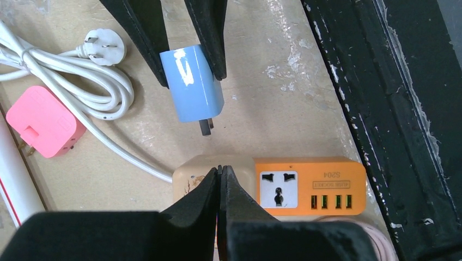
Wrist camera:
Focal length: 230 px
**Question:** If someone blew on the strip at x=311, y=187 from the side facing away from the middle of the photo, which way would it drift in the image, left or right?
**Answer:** left

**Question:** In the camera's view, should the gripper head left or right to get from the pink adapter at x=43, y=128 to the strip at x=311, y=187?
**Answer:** right

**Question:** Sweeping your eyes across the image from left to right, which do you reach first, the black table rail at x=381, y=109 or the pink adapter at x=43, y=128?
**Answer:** the pink adapter

